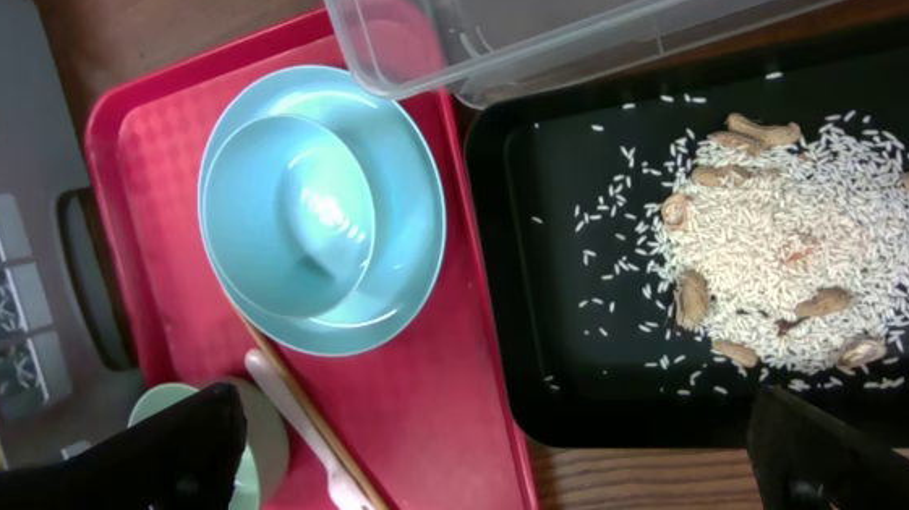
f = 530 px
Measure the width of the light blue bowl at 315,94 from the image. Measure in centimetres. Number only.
15.1
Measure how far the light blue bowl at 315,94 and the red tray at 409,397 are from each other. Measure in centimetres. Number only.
20.7
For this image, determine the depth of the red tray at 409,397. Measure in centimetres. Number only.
35.0
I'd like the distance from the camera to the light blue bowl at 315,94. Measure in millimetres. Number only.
332
